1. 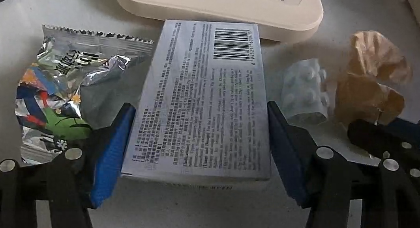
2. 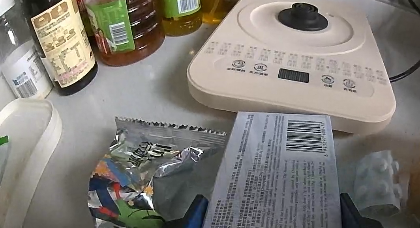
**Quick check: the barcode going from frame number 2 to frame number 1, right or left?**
left

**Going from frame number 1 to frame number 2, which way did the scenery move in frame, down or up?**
down

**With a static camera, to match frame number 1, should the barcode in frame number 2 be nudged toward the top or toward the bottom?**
toward the top

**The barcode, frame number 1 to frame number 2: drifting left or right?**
right

